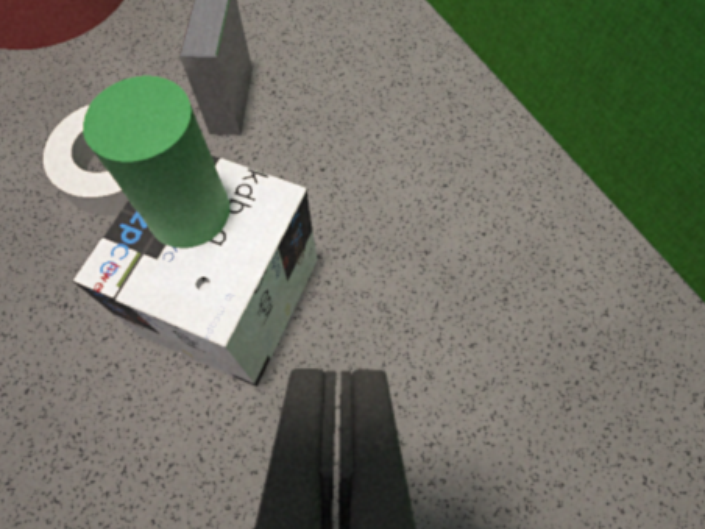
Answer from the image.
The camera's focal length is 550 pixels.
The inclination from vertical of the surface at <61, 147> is 90°.
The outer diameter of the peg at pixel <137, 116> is 30mm.
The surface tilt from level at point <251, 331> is 90°.
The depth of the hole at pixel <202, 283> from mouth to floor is 6mm.
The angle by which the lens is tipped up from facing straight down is 23°.
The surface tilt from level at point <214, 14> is 0°.
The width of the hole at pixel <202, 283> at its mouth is 5mm.
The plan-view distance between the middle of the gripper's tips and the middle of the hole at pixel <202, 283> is 71mm.
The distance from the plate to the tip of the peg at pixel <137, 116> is 55mm.
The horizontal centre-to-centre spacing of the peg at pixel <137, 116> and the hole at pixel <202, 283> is 29mm.
